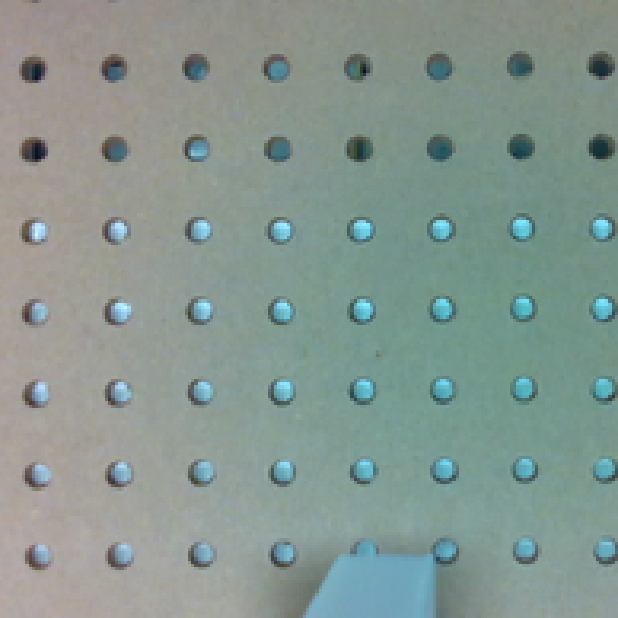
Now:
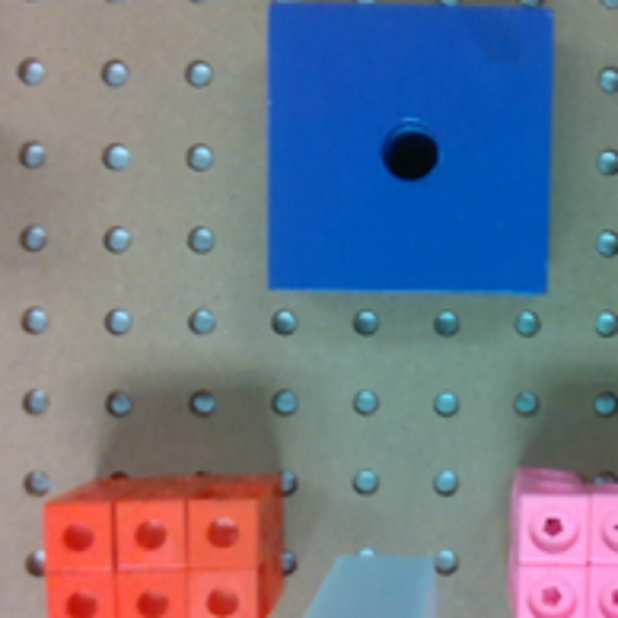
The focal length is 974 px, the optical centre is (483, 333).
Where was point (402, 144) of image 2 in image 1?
out of view
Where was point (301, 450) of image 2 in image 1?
out of view
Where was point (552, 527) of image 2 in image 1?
out of view
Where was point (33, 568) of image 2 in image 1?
out of view
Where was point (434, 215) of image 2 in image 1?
out of view
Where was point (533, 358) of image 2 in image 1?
out of view
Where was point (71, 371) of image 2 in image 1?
out of view
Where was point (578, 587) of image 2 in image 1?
out of view
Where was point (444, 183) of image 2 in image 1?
out of view
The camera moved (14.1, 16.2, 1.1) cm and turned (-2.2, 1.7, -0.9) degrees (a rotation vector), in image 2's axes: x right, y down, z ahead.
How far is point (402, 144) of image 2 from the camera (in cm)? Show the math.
Same point in image 1: out of view, so can't triangulate
Depth ~ 28.8 cm
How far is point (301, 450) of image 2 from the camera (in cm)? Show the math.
Same point in image 1: out of view, so can't triangulate
Depth ~ 30.8 cm
